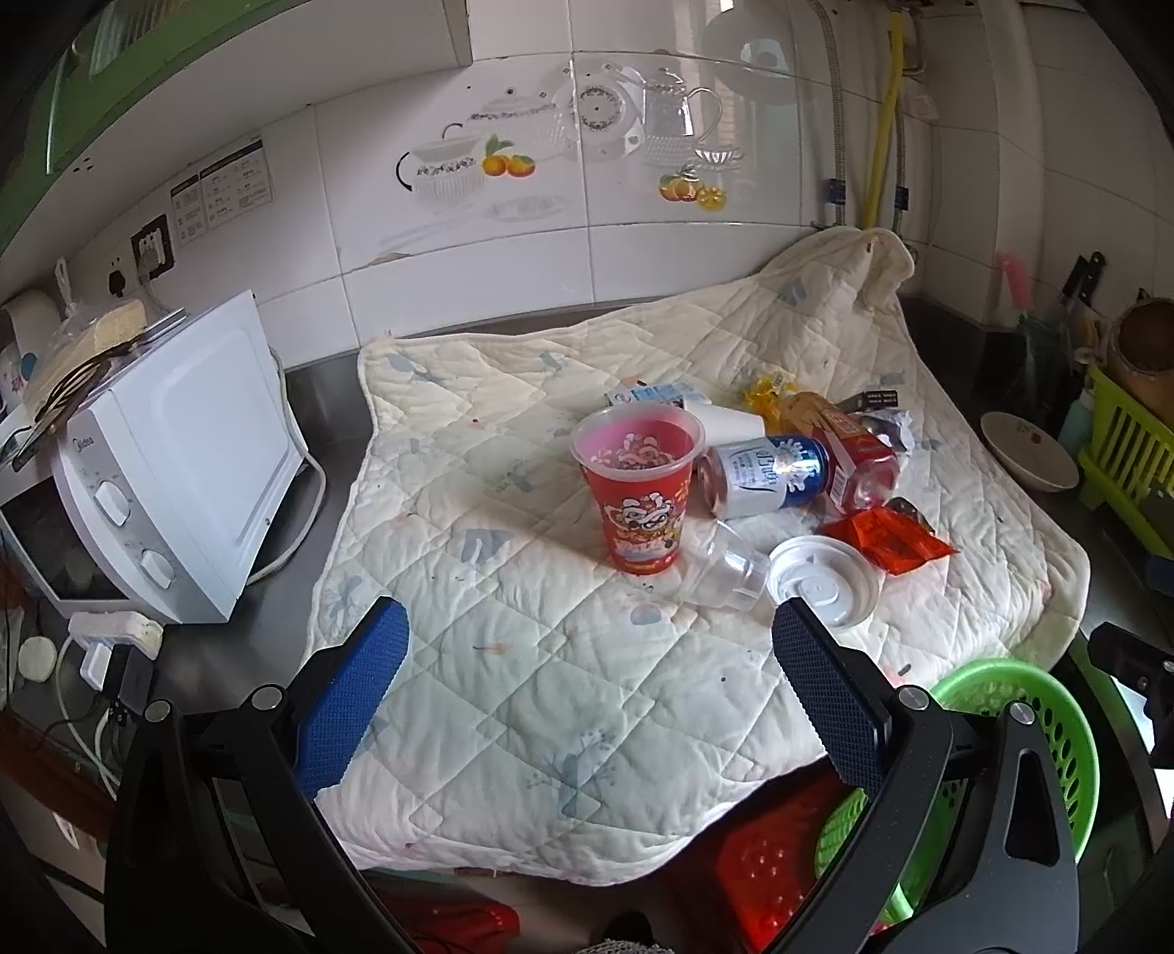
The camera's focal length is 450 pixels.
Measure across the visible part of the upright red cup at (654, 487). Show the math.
Actual span ~ 12.6 cm
Endpoints: (626, 403), (678, 556)
Span in pixels = sqrt((678 - 626)**2 + (556 - 403)**2) = 162 px
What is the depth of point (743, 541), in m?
0.369
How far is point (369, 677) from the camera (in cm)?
8.6
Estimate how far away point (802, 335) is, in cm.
51.8
